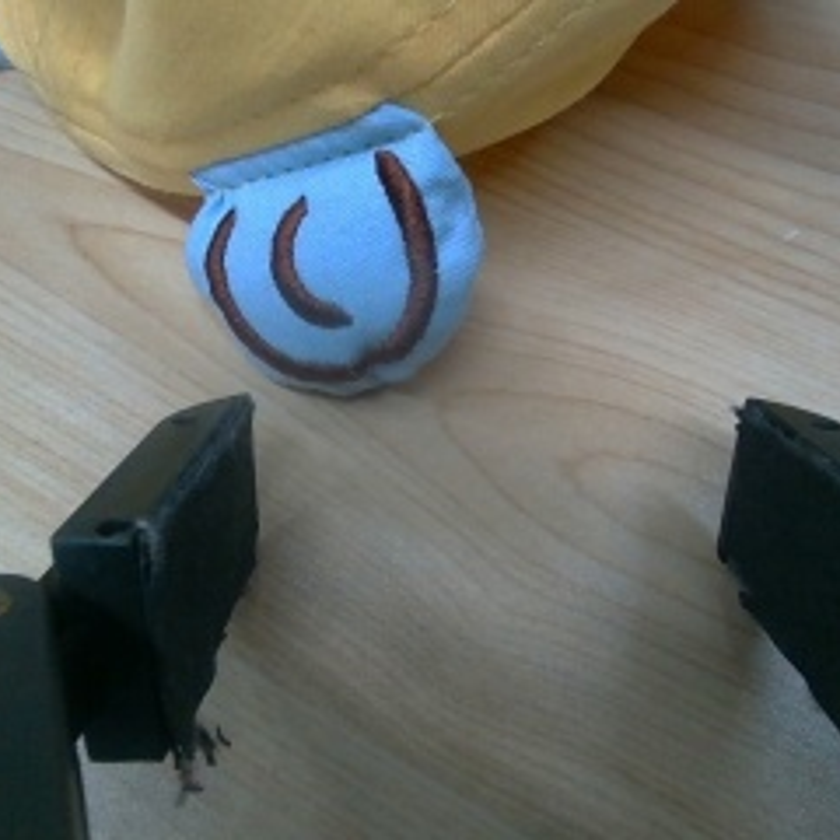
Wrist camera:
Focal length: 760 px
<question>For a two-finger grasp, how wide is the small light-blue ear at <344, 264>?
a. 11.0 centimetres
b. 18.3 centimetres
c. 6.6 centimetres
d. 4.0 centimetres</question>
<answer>d. 4.0 centimetres</answer>
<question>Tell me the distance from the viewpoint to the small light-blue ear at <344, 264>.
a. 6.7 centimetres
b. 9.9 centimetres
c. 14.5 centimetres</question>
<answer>b. 9.9 centimetres</answer>
